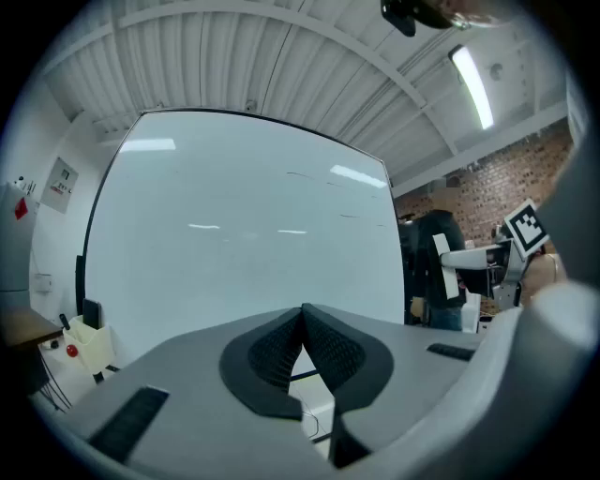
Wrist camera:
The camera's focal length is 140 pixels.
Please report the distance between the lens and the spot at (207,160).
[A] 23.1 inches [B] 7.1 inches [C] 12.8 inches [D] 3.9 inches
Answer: C
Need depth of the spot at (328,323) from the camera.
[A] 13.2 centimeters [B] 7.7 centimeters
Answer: B
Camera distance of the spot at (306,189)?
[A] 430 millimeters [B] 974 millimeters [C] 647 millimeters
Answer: A
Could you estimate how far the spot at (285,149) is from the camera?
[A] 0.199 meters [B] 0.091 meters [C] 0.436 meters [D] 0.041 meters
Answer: C
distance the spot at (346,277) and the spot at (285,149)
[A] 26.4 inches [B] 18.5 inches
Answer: B
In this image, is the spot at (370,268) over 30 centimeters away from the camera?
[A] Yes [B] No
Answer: A
